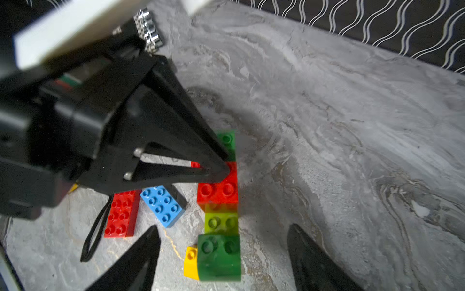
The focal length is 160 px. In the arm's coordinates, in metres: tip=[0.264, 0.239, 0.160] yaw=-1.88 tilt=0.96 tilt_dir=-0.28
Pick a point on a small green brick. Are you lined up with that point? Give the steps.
Small green brick: pixel (218, 259)
Spot straight below the gripper: (227, 236)
Offset right in the image ≈ -0.006 m
Offset up in the image ≈ -0.014 m
Image right, in the arm's axes = (cos(yaw), sin(yaw)) = (cos(-1.88), sin(-1.88)) = (-0.304, -0.953)
Image up, in the arm's axes = (-sin(yaw), cos(yaw)) = (0.953, -0.304)
Move = offset right * image right + offset up * image up = -0.006 * (-0.304, -0.953) + (-0.014) * (0.953, -0.304) = (-0.012, 0.010) m
New position = tip + move = (0.264, 0.239) + (-0.012, 0.010) = (0.252, 0.249) m
Distance to move = sqrt((-0.012)^2 + 0.010^2) = 0.016 m
Lined up (within 0.02 m)? 0.016 < 0.02, so yes
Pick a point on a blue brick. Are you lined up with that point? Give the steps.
Blue brick: pixel (157, 197)
Spot straight below the gripper: (227, 236)
Offset right in the image ≈ -0.107 m
Offset up in the image ≈ 0.047 m
Image right, in the arm's axes = (cos(yaw), sin(yaw)) = (cos(-1.88), sin(-1.88)) = (-0.304, -0.953)
Image up, in the arm's axes = (-sin(yaw), cos(yaw)) = (0.953, -0.304)
Move = offset right * image right + offset up * image up = -0.107 * (-0.304, -0.953) + 0.047 * (0.953, -0.304) = (0.077, 0.088) m
New position = tip + move = (0.264, 0.239) + (0.077, 0.088) = (0.341, 0.327) m
Distance to move = sqrt(0.077^2 + 0.088^2) = 0.117 m
Lined up (within 0.02 m)? 0.117 >= 0.02, so no
